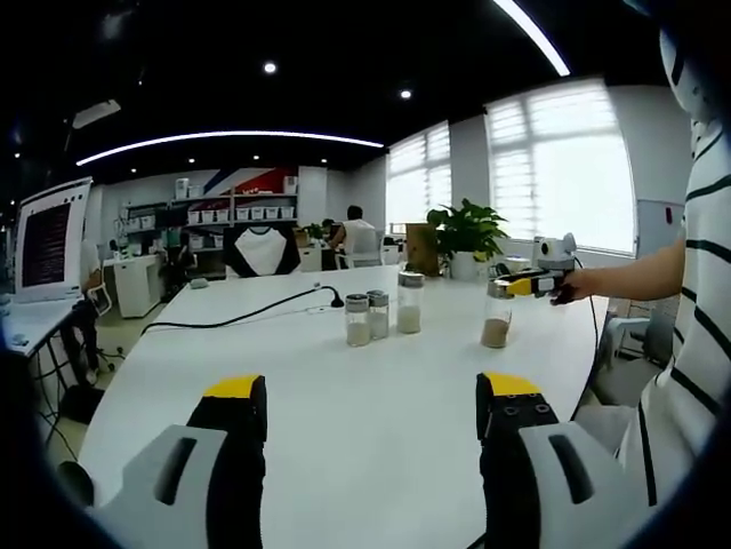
Can you tell how far the point at x=214, y=216 is from the camera? [metres] -> approximately 4.07 m
Let me know the depth of the point at x=369, y=205. [metres] -> approximately 5.07 m
Please compute the straight-line distance between the point at x=233, y=271 and the point at x=259, y=249. [metres] -> approximately 0.21 m
Say how much deeper the point at x=348, y=192 sits than the point at x=229, y=308. [metres] -> approximately 5.07 m
